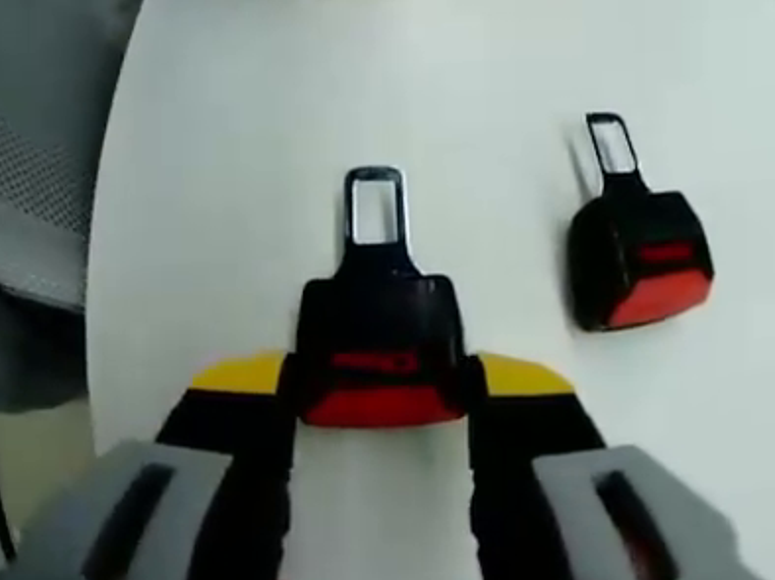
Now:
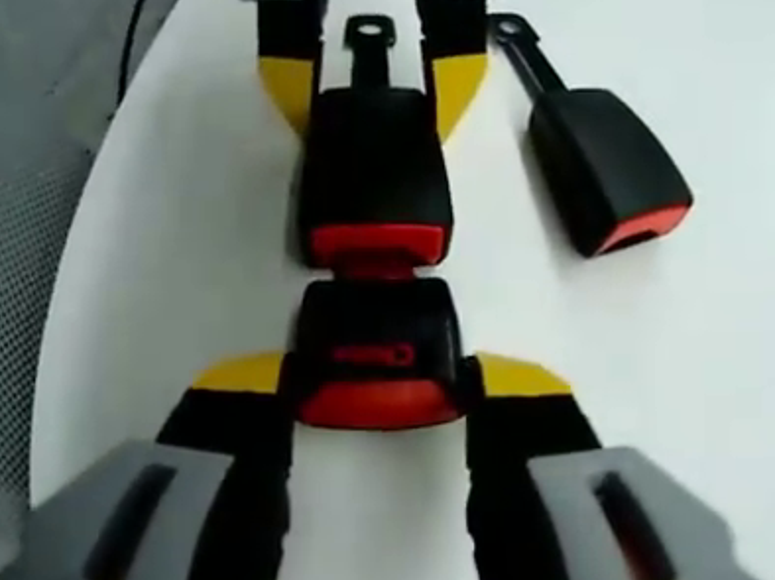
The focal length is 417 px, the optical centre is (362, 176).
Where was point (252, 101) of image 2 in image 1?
out of view
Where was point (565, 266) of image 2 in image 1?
out of view
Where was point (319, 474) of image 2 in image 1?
[342, 68]
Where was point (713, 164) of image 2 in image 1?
out of view
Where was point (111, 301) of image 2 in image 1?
[179, 32]
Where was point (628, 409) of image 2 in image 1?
[546, 27]
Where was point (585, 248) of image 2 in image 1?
out of view
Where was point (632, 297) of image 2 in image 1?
out of view
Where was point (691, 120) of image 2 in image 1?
out of view
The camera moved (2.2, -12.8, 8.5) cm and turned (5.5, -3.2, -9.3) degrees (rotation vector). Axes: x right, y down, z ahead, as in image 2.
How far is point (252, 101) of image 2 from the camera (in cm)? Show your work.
Match in image 1: out of view, so can't triangulate
Depth ≈ 20.1 cm
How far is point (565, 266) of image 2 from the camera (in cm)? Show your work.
Match in image 1: out of view, so can't triangulate
Depth ≈ 14.6 cm
